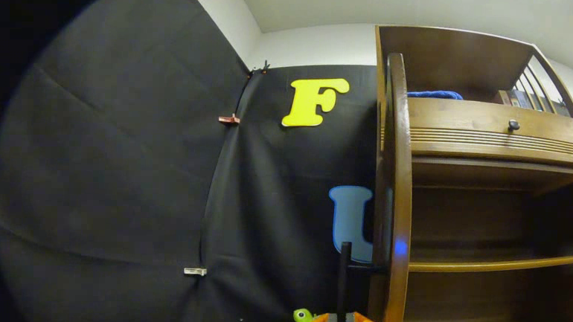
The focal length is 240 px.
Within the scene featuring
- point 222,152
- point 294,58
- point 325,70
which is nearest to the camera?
point 222,152

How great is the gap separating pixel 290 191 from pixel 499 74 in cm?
106.0

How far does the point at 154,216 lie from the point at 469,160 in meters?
0.87

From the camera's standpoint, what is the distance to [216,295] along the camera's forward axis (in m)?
0.79

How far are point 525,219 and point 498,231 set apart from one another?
0.384ft

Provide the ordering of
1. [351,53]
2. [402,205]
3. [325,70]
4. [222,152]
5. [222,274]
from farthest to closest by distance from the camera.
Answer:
[351,53], [325,70], [222,152], [222,274], [402,205]

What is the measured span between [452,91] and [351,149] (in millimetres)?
562

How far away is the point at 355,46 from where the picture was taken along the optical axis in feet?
6.01

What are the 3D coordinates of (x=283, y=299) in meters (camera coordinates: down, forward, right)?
(0.600, 0.783, -0.040)

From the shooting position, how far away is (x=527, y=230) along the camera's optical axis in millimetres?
440

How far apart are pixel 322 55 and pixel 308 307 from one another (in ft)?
6.77

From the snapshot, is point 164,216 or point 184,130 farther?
point 184,130

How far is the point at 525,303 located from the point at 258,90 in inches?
63.93

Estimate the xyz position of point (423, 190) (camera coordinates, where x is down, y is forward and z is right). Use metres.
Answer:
(0.095, 0.676, 0.444)

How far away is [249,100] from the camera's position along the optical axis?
1.23 meters

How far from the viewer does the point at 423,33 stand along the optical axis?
0.64 m

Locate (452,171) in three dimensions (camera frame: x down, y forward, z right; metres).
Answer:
(0.012, 0.431, 0.361)

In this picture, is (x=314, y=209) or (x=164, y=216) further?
(x=314, y=209)

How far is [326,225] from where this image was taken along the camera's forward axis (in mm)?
863

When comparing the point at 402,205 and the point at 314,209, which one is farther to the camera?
the point at 314,209

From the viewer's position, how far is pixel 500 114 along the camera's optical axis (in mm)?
361

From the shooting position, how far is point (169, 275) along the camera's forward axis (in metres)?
0.66

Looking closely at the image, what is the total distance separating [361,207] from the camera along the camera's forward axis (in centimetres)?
85.4
